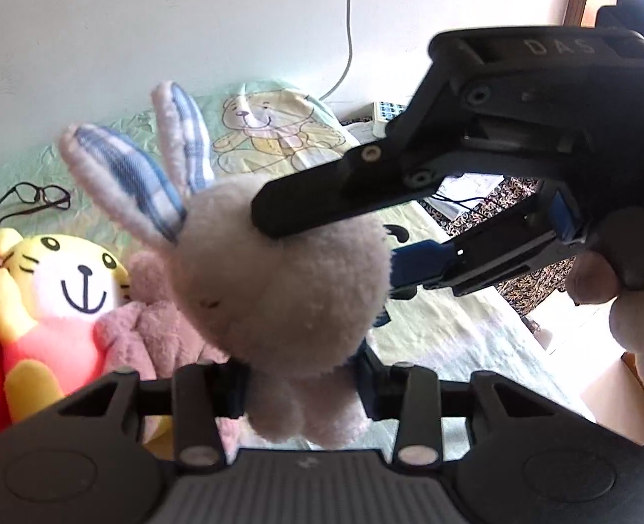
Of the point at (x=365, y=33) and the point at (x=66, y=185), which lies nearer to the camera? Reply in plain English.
The point at (x=365, y=33) and the point at (x=66, y=185) differ in depth, and the closer of them is the point at (x=66, y=185).

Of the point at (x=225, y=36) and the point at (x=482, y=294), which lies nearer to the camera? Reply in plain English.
The point at (x=225, y=36) and the point at (x=482, y=294) differ in depth, and the closer of them is the point at (x=482, y=294).

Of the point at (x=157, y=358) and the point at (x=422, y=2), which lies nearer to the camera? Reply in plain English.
The point at (x=157, y=358) and the point at (x=422, y=2) differ in depth, and the closer of them is the point at (x=157, y=358).

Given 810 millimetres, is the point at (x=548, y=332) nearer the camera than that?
no

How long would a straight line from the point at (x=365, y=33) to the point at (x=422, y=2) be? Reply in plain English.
The 3D distance between the point at (x=365, y=33) and the point at (x=422, y=2) comes to 157 millimetres.

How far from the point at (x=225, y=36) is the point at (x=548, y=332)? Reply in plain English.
The straight-line distance between the point at (x=548, y=332) and the point at (x=225, y=36) is 1365 millimetres.

